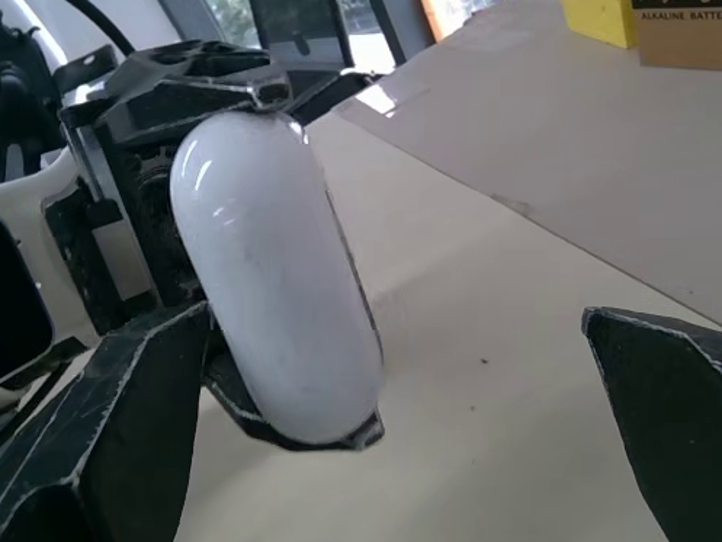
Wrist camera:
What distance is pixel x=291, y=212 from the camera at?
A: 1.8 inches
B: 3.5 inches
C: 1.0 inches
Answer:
B
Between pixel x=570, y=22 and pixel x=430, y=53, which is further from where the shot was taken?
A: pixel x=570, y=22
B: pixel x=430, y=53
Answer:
B
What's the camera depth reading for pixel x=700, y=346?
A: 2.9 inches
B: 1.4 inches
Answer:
A
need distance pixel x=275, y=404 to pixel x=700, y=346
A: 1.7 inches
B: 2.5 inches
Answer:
B
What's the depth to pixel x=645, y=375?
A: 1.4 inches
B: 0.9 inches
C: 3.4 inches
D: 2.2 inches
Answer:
C
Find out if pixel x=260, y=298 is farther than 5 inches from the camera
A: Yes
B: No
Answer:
B
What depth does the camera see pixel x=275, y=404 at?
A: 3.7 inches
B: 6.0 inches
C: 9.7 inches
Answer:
A
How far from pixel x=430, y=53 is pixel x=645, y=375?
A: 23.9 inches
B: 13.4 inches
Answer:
A
